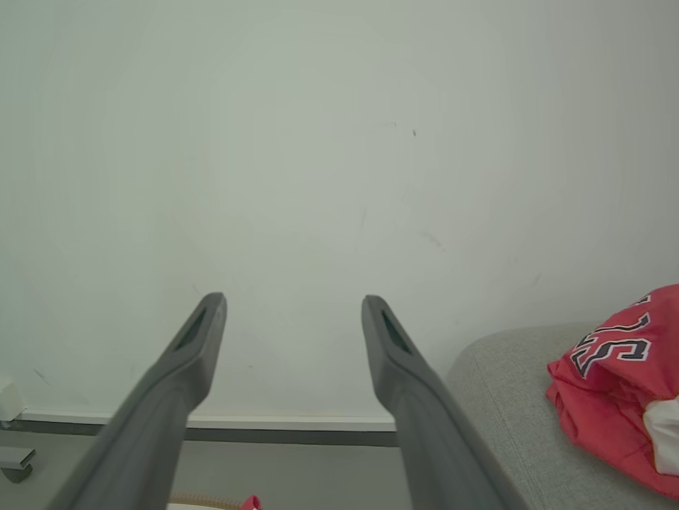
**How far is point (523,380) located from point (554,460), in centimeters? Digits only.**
10.1

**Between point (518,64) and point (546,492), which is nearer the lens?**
point (546,492)

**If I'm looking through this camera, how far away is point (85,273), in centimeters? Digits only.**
63.4

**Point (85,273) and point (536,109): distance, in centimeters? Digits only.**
82.9

